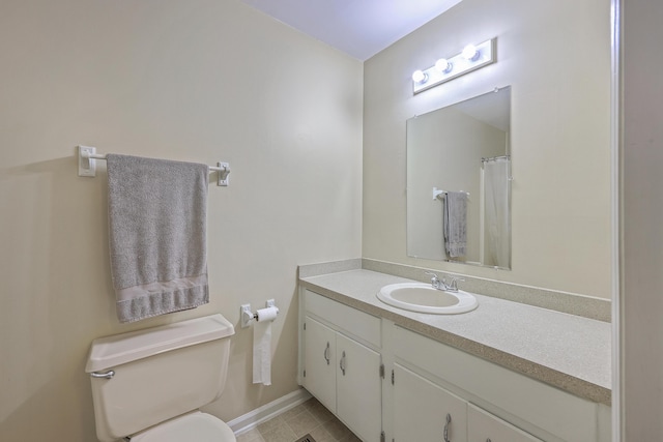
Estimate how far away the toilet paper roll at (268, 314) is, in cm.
163.6
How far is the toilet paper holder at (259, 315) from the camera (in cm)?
161.5
